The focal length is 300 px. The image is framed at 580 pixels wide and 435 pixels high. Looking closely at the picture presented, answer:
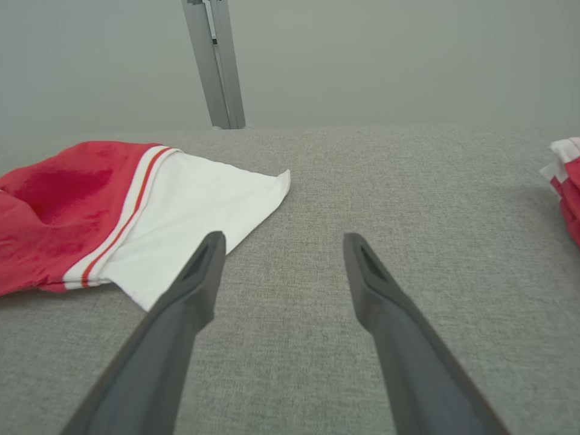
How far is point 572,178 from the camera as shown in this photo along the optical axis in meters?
0.180

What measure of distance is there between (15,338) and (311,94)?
56.1 centimetres

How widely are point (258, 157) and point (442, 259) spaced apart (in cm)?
17.5

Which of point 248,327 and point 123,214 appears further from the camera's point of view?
point 123,214

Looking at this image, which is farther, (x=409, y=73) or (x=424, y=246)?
(x=409, y=73)

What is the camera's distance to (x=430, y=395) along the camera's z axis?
6.1 cm

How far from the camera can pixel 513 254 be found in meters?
0.177

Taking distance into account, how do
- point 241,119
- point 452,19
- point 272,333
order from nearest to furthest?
1. point 272,333
2. point 452,19
3. point 241,119

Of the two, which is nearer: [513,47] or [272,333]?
[272,333]

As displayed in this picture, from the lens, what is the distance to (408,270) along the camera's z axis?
0.170 meters

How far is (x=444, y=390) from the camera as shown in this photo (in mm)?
60

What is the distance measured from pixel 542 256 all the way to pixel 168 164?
25.5 centimetres

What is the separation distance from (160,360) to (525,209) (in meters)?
0.236

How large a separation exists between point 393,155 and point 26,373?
28.8 centimetres

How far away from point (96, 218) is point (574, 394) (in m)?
0.269

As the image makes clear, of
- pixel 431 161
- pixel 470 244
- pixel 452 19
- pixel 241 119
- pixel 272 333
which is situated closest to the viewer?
pixel 272 333

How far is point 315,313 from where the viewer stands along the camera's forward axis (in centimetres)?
15.3

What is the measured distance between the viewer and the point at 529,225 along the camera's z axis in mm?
194

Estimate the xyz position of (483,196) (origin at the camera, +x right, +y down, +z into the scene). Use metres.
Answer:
(0.137, -0.015, 0.217)

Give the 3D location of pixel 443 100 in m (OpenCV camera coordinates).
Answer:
(0.286, -0.219, 0.568)

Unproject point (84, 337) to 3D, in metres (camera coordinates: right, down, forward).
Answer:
(-0.108, 0.063, 0.149)

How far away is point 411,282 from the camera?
0.165 m

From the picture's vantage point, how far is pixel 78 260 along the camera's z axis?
16.9 centimetres
